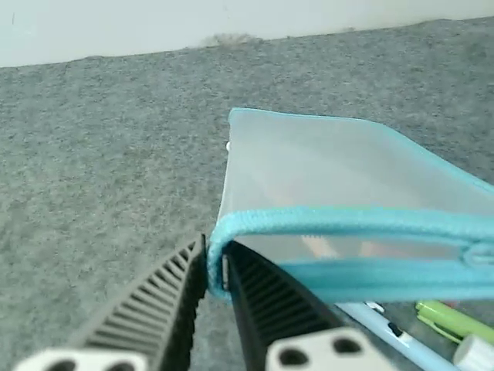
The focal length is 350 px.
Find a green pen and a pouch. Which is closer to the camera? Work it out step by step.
Green pen: at (450, 322), depth ~ 18.5 cm
Pouch: at (345, 174), depth ~ 23.3 cm
Depths: 18.5 < 23.3
Closer: green pen
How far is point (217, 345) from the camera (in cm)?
18.6
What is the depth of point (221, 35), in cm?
37.8
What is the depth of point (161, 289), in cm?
9.6
